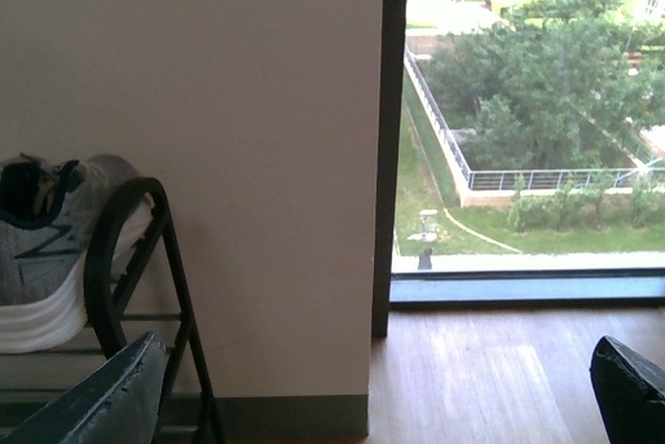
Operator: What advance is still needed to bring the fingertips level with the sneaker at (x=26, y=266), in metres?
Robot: 0.236 metres
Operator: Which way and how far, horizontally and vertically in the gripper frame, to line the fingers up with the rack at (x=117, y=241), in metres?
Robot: 0.193 metres left, 0.151 metres down
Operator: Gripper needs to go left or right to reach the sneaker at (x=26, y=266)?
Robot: left
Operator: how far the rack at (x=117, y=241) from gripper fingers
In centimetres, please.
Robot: 38.2 centimetres
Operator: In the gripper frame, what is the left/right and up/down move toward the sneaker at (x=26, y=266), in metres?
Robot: 0.236 metres left, 0.138 metres down
